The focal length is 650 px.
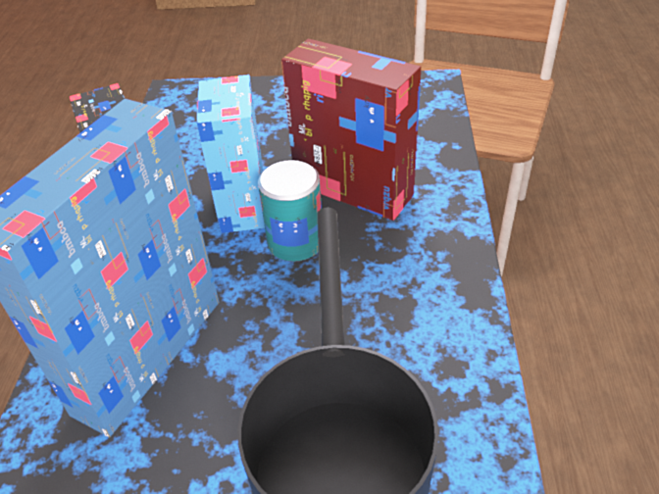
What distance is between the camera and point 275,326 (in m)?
0.757

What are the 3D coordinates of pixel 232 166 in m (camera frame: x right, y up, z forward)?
(-0.120, 0.100, 0.801)

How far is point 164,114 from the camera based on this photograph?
592 millimetres

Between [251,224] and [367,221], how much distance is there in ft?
0.510

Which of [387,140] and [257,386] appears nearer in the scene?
[257,386]

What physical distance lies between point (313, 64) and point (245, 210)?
205mm

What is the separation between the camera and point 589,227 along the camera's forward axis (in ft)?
7.051

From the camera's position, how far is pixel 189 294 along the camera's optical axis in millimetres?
719

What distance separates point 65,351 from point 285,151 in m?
0.528

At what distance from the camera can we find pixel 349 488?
61.0 centimetres

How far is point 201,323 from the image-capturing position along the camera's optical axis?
762 mm

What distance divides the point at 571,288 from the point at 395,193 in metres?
1.298

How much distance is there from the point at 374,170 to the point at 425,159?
6.33 inches

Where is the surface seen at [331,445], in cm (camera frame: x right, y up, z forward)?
(0.2, -19.5, 64.2)

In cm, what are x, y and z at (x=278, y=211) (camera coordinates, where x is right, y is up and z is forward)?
(-6.1, 4.2, 76.9)

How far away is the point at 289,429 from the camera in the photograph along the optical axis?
2.152ft

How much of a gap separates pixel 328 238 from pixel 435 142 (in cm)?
38.1

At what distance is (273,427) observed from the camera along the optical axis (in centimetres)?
64.6

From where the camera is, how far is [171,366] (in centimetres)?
72.2
